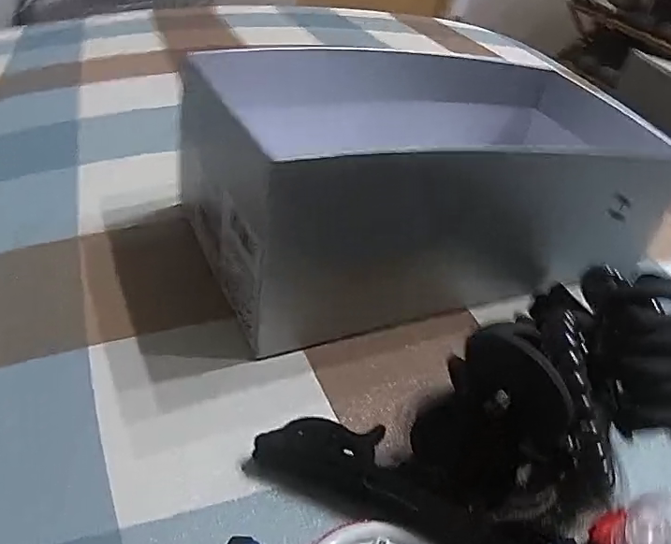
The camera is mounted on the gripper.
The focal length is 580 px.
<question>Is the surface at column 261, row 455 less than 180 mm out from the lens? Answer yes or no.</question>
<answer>Yes.</answer>
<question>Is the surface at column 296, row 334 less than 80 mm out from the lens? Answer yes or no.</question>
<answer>No.</answer>
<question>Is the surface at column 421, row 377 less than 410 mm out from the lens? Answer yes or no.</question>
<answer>Yes.</answer>
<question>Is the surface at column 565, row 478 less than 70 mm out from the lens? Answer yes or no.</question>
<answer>No.</answer>
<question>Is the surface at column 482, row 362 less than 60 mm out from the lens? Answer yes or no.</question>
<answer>No.</answer>
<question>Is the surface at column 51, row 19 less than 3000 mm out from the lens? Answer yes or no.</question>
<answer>Yes.</answer>
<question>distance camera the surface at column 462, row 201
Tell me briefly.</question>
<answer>Roughly 167 mm.</answer>
